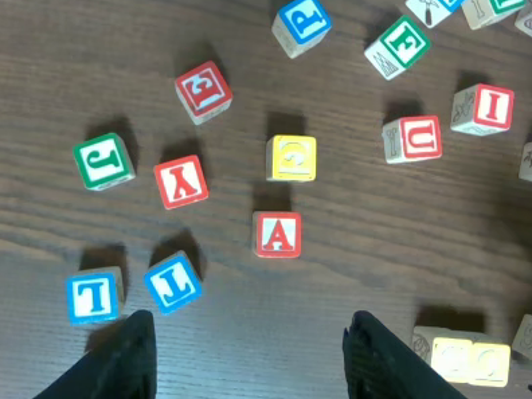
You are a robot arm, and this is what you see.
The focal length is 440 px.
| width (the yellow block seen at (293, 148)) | 3 centimetres |
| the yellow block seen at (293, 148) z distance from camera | 30 centimetres |
